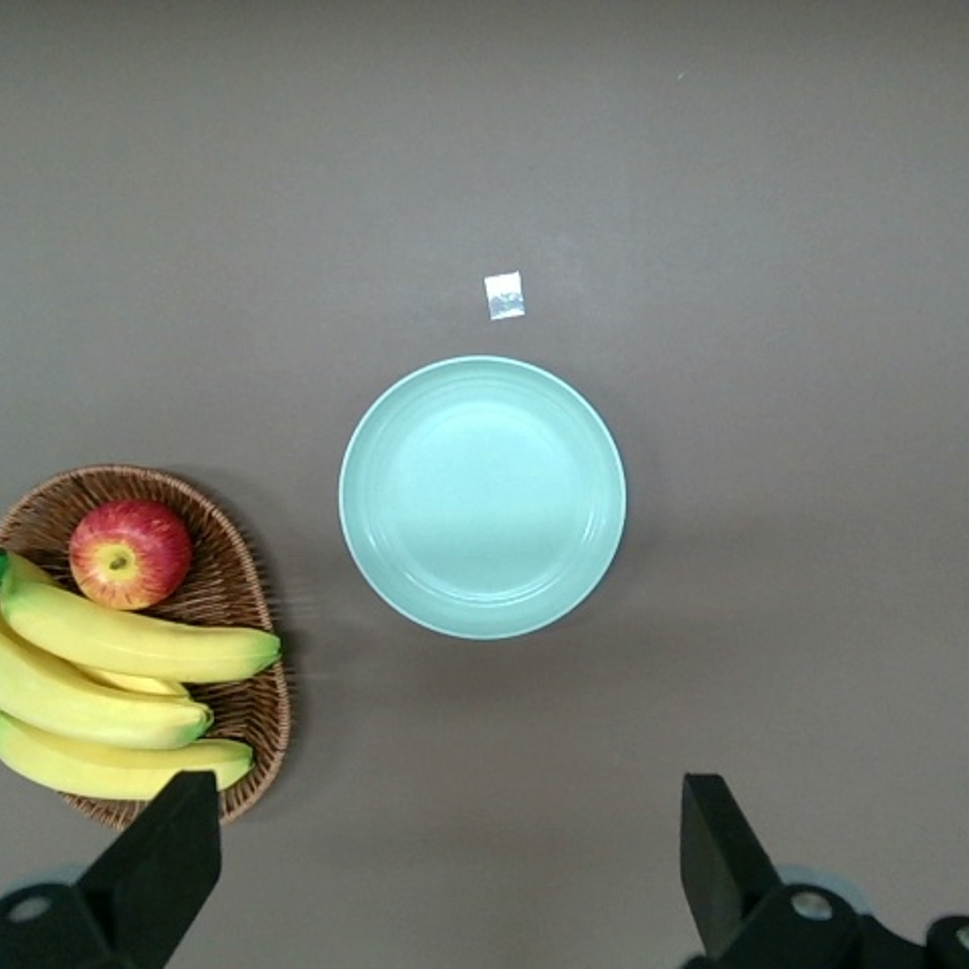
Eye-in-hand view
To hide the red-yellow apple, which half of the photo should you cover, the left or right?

Left.

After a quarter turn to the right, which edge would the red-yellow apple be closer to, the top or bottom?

Top.

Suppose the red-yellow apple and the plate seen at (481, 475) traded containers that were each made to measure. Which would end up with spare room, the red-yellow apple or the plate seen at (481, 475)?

The red-yellow apple.

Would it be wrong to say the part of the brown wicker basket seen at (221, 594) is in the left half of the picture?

No.

